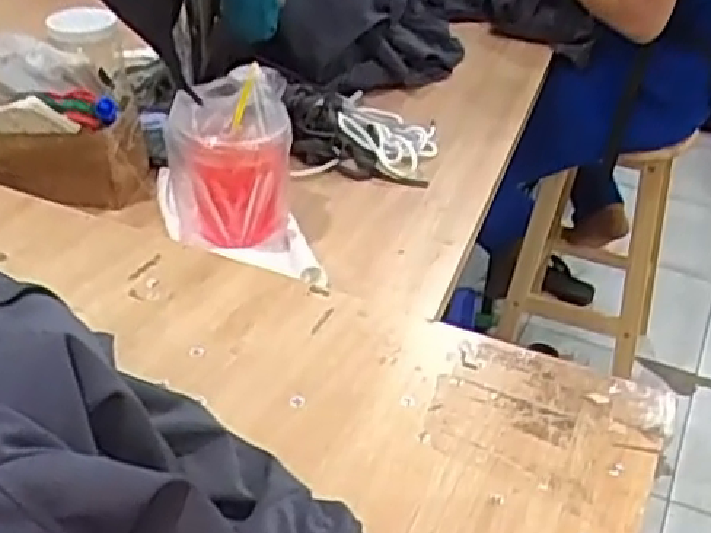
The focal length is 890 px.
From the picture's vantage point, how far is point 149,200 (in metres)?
1.024

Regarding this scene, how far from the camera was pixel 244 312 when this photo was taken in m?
0.801

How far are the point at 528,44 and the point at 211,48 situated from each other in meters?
0.486

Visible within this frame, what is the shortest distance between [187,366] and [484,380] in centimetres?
24.5

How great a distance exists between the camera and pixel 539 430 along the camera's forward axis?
69.1cm

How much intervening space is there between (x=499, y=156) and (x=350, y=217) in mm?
244

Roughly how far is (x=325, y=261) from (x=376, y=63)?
0.423m

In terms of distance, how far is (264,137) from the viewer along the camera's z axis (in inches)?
34.94

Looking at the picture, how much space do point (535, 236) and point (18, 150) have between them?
931mm

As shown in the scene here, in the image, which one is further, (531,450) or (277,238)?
(277,238)

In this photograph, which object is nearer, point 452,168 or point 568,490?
point 568,490

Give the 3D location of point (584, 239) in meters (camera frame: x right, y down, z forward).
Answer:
(0.482, -0.057, 1.845)

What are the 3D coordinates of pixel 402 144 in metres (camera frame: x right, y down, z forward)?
(0.061, -0.155, 1.131)

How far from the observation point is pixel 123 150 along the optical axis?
3.235ft

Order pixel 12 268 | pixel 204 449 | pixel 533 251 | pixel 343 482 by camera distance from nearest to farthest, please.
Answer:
pixel 204 449
pixel 343 482
pixel 12 268
pixel 533 251

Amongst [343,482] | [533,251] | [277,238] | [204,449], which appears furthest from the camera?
[533,251]

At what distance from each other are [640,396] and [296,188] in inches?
19.50

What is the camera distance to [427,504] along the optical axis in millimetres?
626

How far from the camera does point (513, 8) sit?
1355mm

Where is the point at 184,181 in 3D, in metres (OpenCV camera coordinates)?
(-0.178, -0.089, 0.934)

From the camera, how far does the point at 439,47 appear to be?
53.08 inches

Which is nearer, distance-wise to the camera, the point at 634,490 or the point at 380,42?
the point at 634,490

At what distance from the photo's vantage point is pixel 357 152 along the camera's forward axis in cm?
113.5
